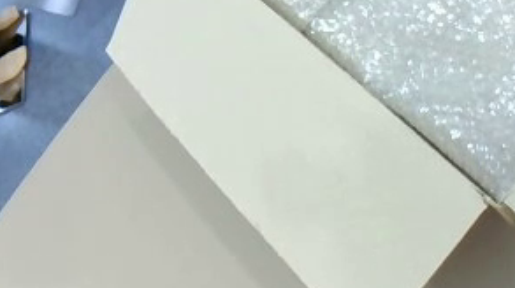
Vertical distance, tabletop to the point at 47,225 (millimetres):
0
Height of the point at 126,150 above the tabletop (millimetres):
0
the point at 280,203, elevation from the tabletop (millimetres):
66
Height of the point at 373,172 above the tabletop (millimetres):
88
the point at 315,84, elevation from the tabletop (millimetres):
94
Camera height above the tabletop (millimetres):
441
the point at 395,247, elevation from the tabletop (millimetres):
80
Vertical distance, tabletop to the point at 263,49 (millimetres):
90
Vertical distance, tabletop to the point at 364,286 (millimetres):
67
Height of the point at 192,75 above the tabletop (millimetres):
71
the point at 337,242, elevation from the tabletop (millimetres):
70
